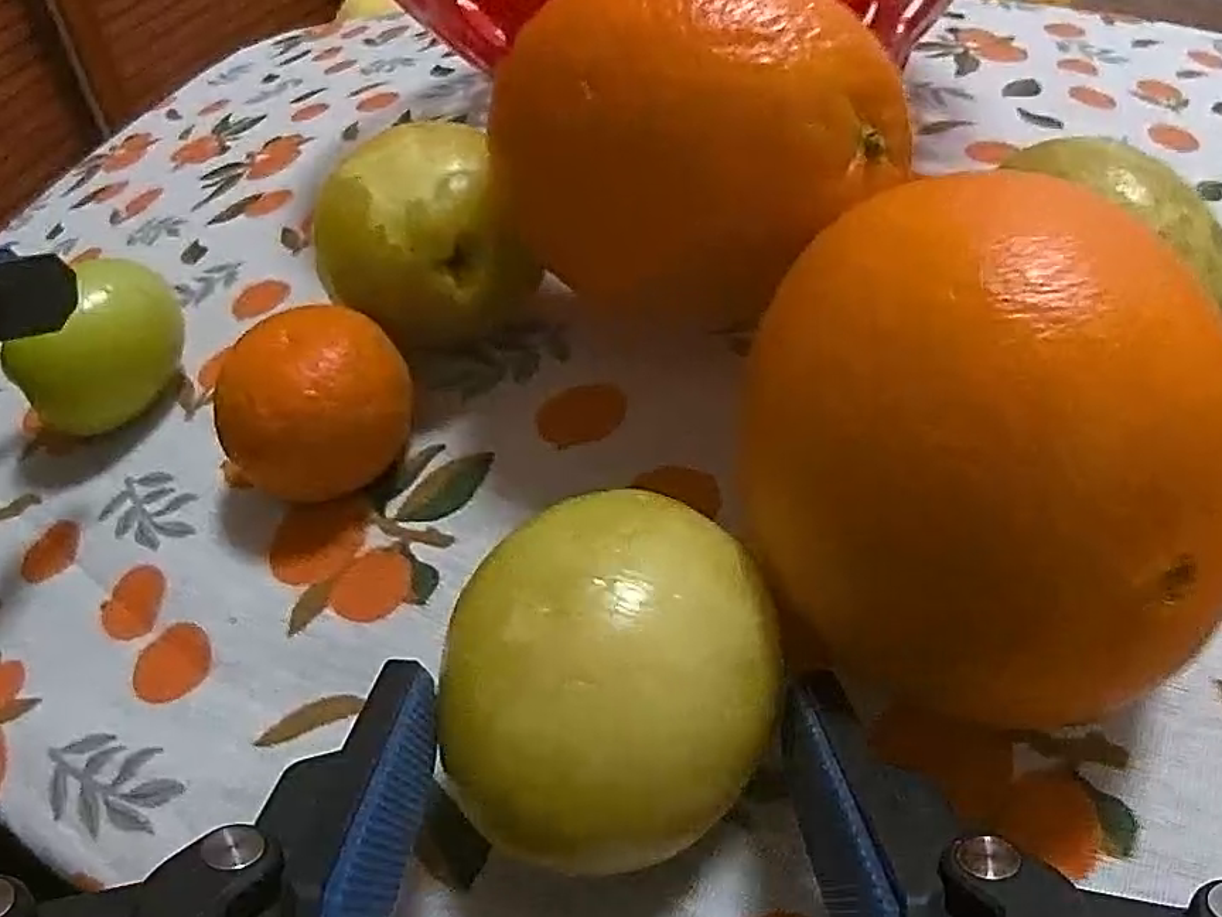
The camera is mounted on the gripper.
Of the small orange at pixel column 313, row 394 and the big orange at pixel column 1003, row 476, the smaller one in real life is the small orange.
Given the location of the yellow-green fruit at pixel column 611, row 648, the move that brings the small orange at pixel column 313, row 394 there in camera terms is 6.1 cm to the right, 3.7 cm down and 6.7 cm back.
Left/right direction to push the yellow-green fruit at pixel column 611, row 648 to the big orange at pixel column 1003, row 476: right.
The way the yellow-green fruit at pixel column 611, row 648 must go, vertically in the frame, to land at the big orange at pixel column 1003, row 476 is up.
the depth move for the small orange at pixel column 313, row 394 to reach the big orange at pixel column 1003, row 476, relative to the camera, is closer
